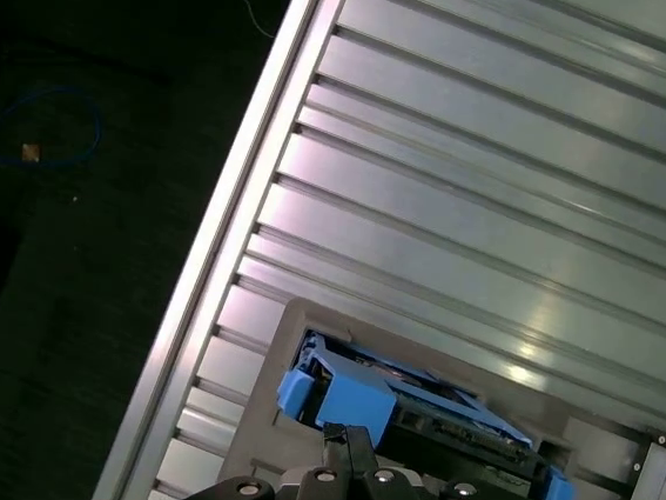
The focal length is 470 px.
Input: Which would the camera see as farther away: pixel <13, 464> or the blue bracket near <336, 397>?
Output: I'd go with pixel <13, 464>.
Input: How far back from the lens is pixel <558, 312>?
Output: Roughly 34.2 centimetres.
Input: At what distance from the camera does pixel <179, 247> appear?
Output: 113.8 centimetres.
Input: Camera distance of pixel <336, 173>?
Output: About 34.2 centimetres.
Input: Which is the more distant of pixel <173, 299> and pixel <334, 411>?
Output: Pixel <173, 299> is the farther one.
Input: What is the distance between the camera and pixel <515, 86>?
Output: It's about 34.8 centimetres away.
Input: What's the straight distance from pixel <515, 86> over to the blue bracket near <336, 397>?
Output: The distance is about 28.0 centimetres.
